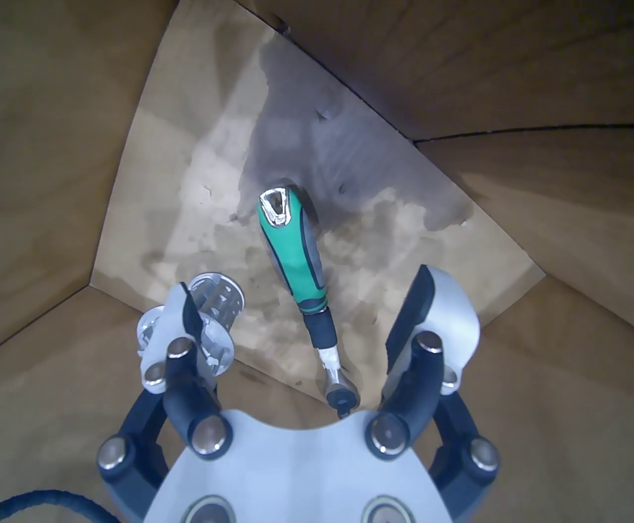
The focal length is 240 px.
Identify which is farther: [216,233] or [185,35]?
[216,233]

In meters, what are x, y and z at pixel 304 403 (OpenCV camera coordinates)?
(-0.004, 0.141, 0.225)

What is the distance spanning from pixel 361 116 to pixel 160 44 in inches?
4.44

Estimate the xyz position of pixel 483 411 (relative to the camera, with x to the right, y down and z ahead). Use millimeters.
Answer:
(125, 111, 160)

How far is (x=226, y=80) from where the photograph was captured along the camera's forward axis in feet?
0.414

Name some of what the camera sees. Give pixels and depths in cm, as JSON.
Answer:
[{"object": "ratchet wrench", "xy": [292, 252], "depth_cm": 14.0}]

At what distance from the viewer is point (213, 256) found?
17.3 cm

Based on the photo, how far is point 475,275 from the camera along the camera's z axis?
0.172 m

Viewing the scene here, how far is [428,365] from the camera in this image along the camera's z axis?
7.1 cm

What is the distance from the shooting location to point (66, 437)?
11.8 cm

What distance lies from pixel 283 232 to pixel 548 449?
0.196 m

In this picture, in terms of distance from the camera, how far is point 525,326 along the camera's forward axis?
0.567ft

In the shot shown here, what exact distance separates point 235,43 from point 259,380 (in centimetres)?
24.4

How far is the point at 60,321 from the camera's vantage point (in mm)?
156

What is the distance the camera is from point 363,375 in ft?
0.722

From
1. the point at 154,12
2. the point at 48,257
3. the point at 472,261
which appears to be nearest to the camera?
the point at 154,12

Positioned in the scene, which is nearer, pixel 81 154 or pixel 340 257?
pixel 81 154
